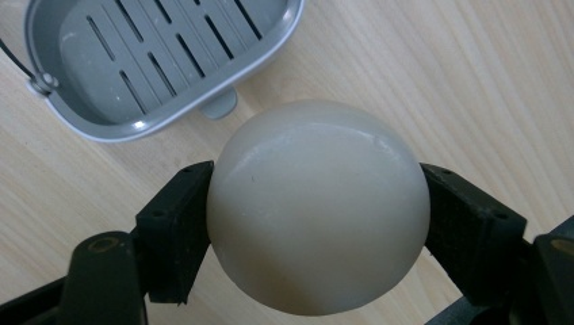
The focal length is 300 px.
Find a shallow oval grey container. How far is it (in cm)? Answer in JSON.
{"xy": [138, 60], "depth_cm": 14.9}
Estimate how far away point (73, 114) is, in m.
0.135
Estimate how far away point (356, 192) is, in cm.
7.5
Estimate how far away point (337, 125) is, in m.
0.074
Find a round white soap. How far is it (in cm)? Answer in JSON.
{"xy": [320, 206], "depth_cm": 7.6}
